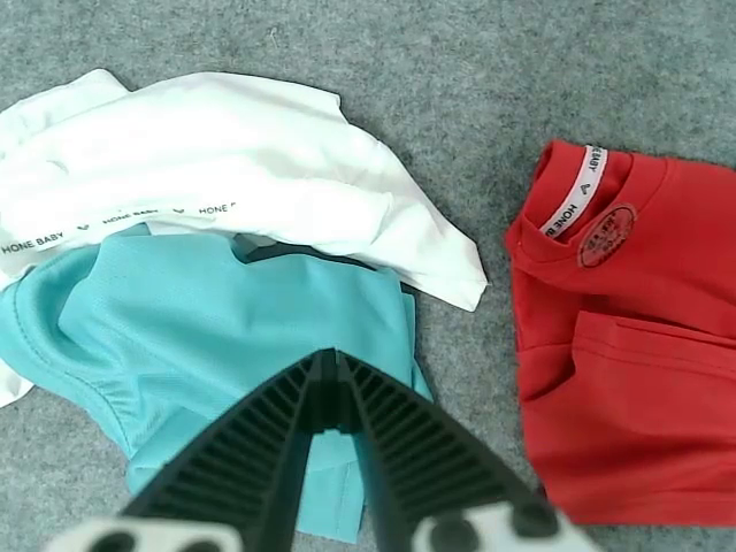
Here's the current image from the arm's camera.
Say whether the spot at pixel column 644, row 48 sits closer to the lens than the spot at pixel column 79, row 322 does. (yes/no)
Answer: no
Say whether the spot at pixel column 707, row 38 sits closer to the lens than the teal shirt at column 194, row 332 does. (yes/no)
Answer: no
